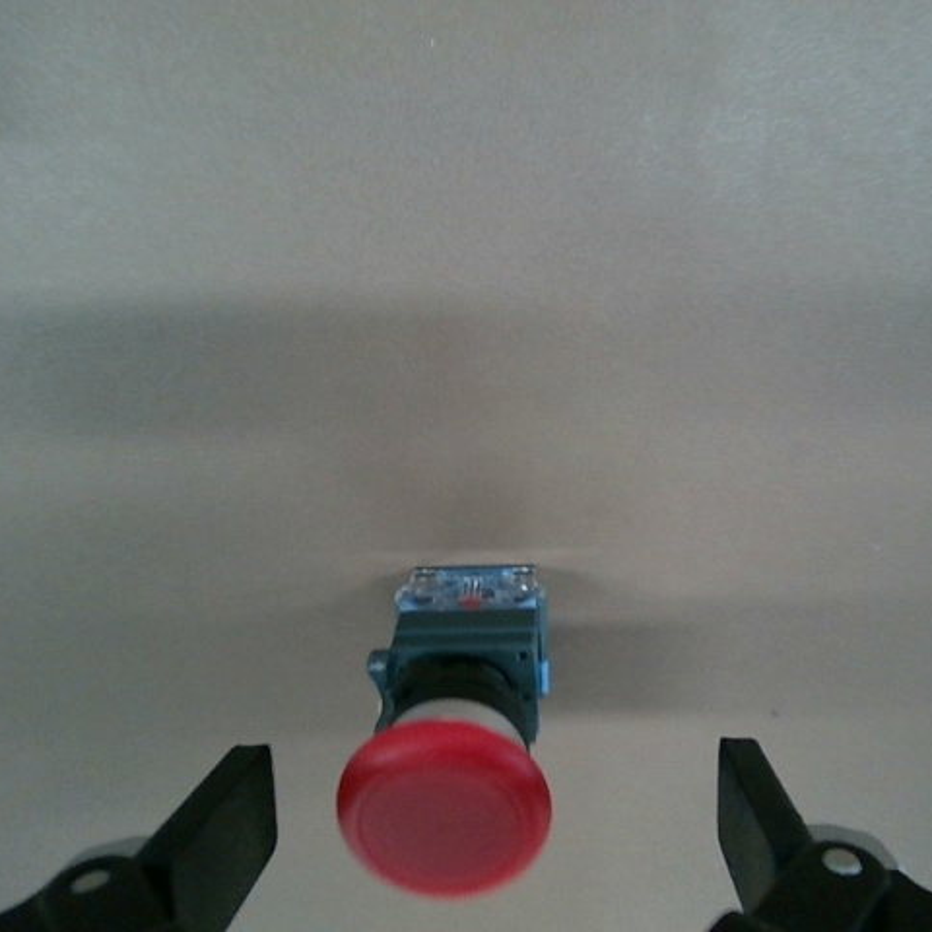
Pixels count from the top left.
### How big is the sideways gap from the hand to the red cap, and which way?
Left: 0.8 centimeters.

